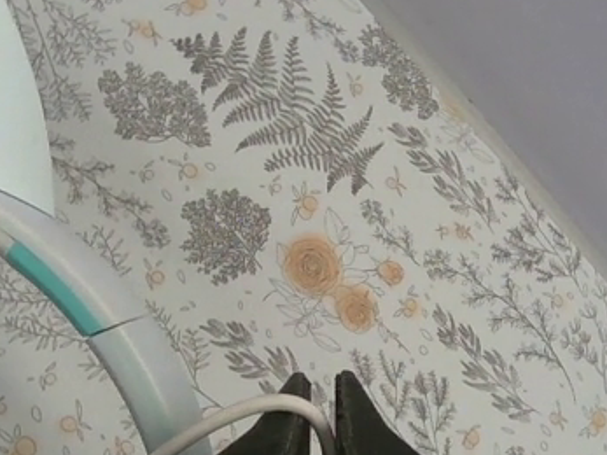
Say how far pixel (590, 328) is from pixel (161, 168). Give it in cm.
34.2 cm.
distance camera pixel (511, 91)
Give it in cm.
53.3 cm.
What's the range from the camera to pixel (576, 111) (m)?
0.506 m.
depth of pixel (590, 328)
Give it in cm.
52.1 cm.
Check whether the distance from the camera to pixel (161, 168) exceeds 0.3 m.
Yep.
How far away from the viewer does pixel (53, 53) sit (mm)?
431 mm.
